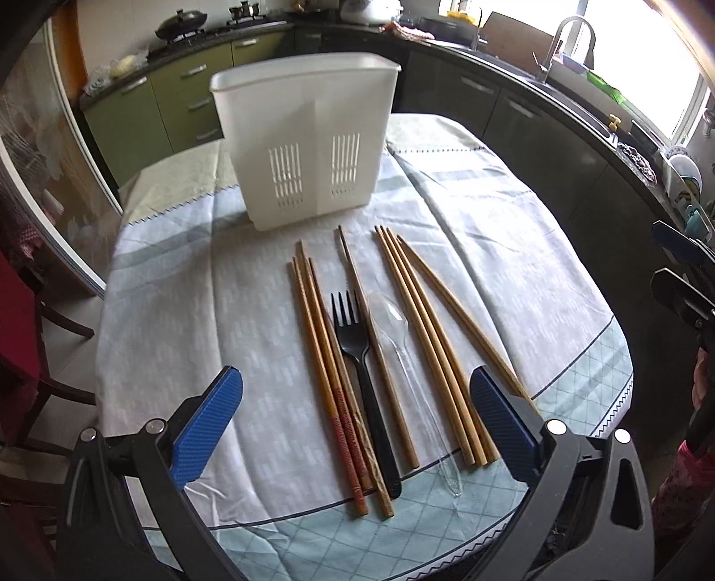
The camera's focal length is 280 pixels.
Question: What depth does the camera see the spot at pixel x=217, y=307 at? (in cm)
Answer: 22.1

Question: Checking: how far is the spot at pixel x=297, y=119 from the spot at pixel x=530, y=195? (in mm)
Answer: 349

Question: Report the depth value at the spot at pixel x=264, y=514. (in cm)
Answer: 14.4

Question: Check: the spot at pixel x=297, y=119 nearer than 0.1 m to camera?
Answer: no

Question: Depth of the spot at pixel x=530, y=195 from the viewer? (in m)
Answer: 0.335

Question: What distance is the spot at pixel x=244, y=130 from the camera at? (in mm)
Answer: 161

